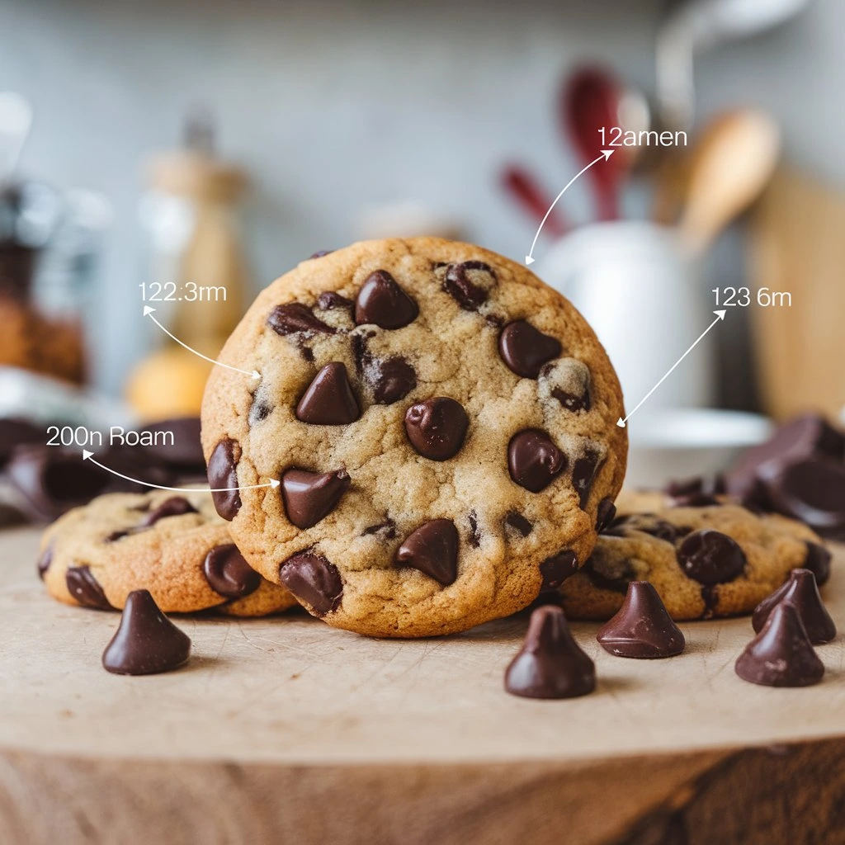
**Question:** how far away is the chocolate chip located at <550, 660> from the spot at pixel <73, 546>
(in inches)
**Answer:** 4.4 inches

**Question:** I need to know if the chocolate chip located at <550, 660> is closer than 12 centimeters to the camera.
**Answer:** No

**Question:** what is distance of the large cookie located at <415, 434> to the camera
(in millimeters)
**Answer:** 300 millimeters

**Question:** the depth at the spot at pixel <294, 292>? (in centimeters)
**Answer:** 31.0 centimeters

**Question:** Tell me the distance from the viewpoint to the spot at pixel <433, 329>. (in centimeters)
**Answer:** 30.9 centimeters

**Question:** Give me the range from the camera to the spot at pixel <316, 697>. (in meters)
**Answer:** 0.266 meters

